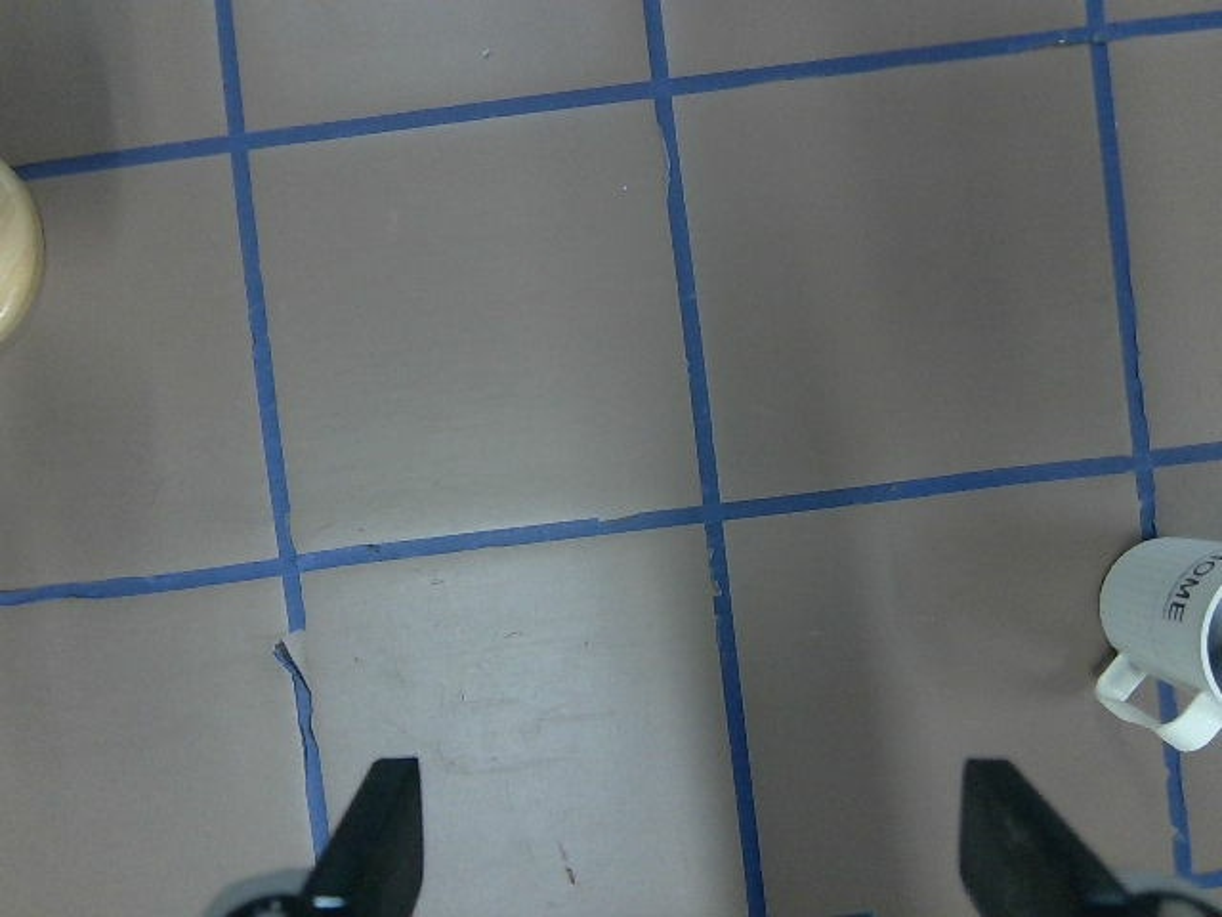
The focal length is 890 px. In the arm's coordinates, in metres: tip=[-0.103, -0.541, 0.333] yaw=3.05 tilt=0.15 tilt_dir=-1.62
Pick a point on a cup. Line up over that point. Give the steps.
Cup: at (1159, 597)
Where the gripper would land: (649, 583)
Error right in the image ≈ 0.252 m
Error up in the image ≈ -0.006 m
Image right, in the arm's axes = (cos(yaw), sin(yaw)) = (cos(3.05), sin(3.05)) = (-0.996, 0.091)
Image up, in the arm's axes = (-sin(yaw), cos(yaw)) = (-0.091, -0.996)
Move = error right · image right + error up · image up = 0.252 · (-0.996, 0.091) + (-0.006) · (-0.091, -0.996) = (-0.250, 0.029) m
New position = tip + move = (-0.103, -0.541) + (-0.250, 0.029) = (-0.353, -0.512) m
Distance to move = √((-0.250)² + 0.029²) = 0.252 m
Lined up before moving (within 0.02 m)? 0.252 ≥ 0.02, so no
